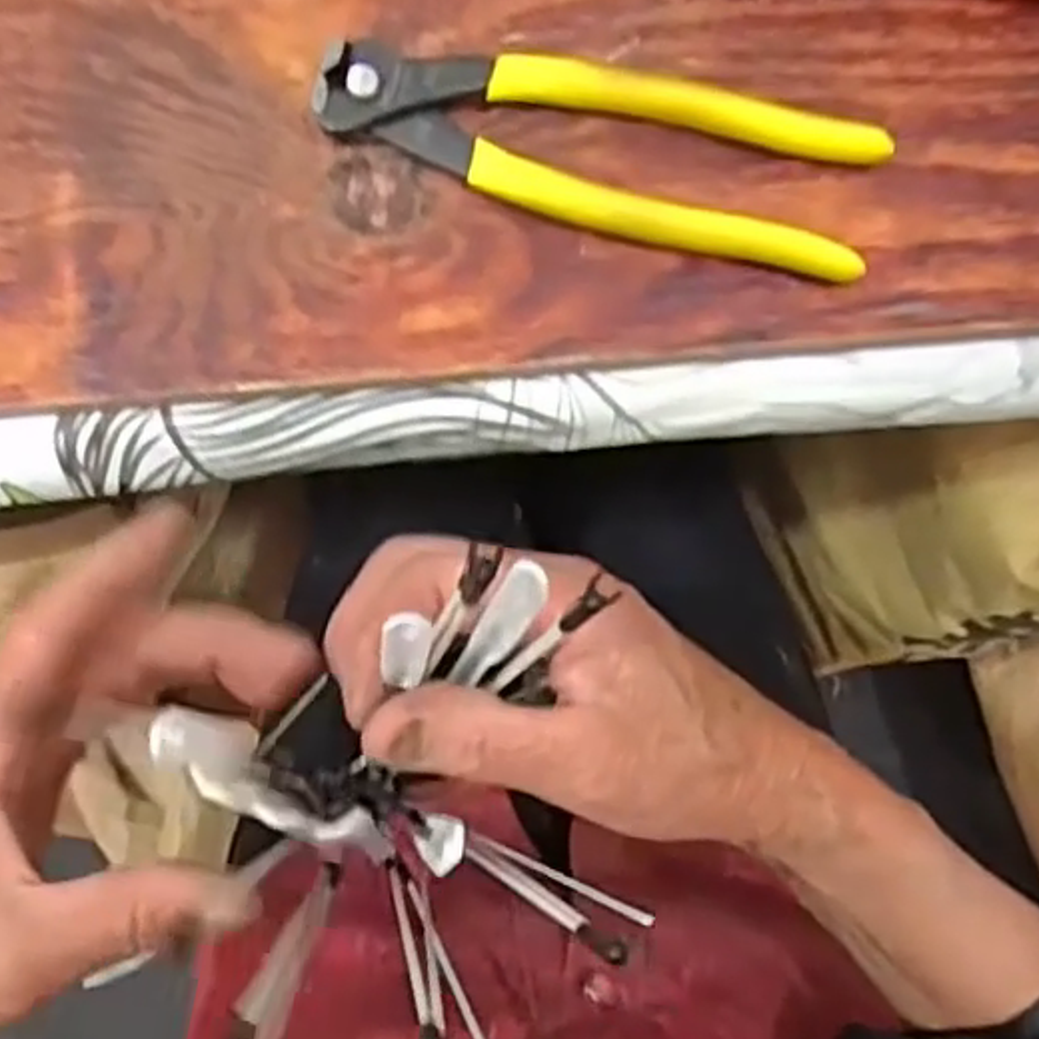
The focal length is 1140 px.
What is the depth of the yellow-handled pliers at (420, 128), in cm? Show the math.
Edges: (320, 124), (861, 255)
True size parallel to the image plane ≈ 16.5 cm
Apparent size = √((861 − 320)² + (255 − 124)²) = 557 px
Depth = focal length × true size ÷ apparent size = 1140 × 16.5 ÷ 557 = 33.8 cm
